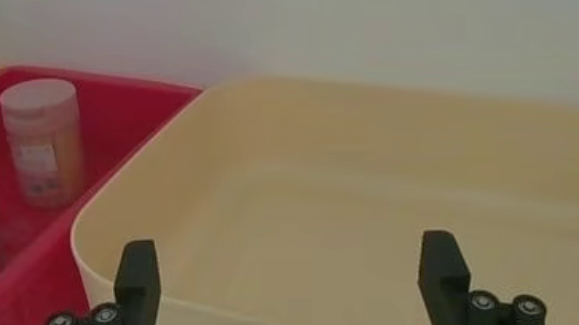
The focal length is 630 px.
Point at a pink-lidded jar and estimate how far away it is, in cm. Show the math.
Position in the image: (40, 107)
Edges: (35, 79), (56, 207)
Apparent size = sqrt((56 - 35)^2 + (207 - 79)^2) = 130 px
Actual size: about 9.0 cm
Depth = focal length * actual size / apparent size = 630 * 9.0 / 130 = 43.6 cm
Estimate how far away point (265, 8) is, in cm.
45.6
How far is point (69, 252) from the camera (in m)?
0.311
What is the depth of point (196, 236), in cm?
41.7
